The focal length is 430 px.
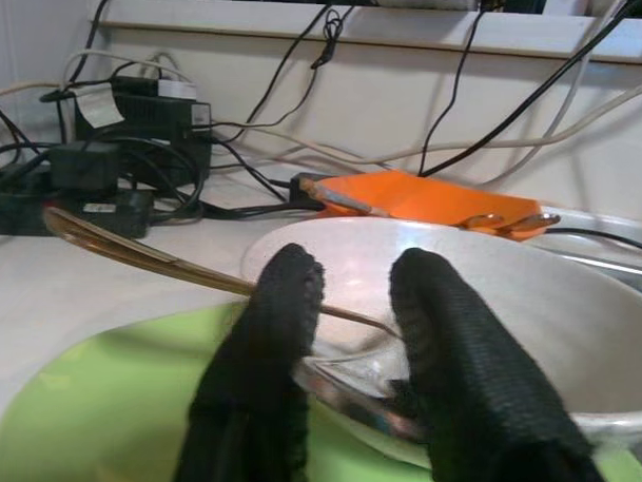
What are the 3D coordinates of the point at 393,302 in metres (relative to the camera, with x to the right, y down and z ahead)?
(0.017, 0.014, 0.099)

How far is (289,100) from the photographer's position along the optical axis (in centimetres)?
60.3

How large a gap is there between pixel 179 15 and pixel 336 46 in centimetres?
23.8

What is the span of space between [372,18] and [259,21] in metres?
0.157

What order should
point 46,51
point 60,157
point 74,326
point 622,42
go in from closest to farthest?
point 74,326, point 60,157, point 622,42, point 46,51

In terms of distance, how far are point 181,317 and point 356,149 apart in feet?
1.387

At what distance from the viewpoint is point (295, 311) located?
79 mm

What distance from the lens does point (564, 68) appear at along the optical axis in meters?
0.411

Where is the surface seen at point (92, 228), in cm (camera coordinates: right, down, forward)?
(-6.8, -0.4, 12.4)

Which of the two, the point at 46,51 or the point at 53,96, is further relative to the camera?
the point at 46,51

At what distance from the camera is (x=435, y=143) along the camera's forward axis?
54.2 centimetres

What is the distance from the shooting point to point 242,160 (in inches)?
22.94

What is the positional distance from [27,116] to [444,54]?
1.789 ft

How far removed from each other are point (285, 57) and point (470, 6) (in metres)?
0.238

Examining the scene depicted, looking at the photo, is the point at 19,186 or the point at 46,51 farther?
the point at 46,51

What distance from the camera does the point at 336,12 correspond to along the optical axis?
0.520 m

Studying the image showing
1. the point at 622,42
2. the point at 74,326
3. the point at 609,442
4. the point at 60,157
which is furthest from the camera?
the point at 622,42

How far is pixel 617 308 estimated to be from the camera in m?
0.175

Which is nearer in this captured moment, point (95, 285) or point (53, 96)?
point (95, 285)

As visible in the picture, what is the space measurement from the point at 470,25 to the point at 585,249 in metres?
0.286

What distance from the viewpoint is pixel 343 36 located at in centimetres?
53.7

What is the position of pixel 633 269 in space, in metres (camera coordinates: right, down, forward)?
(0.321, 0.029, 0.438)

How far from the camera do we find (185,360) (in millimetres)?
191
